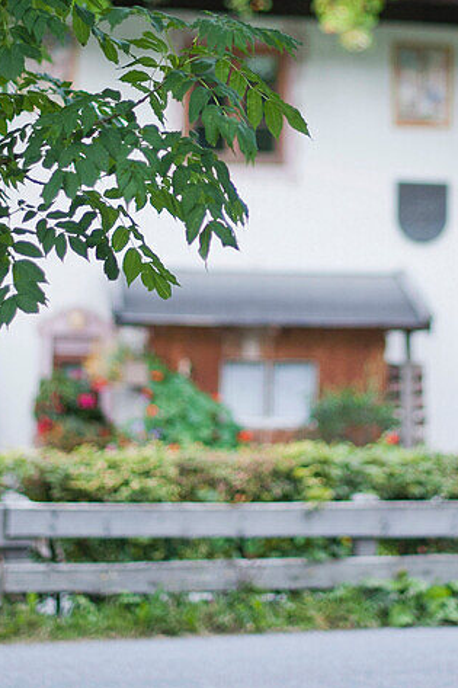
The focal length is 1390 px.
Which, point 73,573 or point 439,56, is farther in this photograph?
point 439,56

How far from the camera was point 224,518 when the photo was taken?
9.81 meters

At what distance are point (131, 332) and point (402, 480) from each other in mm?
3746

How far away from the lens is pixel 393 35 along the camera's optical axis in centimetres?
1375

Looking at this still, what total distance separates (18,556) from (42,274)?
6.39m

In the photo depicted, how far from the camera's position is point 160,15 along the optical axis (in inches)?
149

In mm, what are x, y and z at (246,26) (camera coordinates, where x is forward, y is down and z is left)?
(3850, -890, -47)

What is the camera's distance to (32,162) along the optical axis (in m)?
3.44

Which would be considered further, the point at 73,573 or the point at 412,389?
the point at 412,389

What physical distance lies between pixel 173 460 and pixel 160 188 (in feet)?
22.5

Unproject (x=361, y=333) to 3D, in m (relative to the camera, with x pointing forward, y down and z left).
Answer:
(13.55, -0.10, -1.29)

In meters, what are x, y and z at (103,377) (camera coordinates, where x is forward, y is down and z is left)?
(13.21, 0.30, 1.16)

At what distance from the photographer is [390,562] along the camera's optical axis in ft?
33.0

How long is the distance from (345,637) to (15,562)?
88.2 inches

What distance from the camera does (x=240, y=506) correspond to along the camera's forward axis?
32.3ft

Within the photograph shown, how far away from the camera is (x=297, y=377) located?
13.6 metres

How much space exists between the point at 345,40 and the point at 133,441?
4172 mm

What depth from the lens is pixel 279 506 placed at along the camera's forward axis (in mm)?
9912

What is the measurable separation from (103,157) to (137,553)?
22.3 feet

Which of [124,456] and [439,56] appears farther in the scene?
[439,56]

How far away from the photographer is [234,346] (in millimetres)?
13494
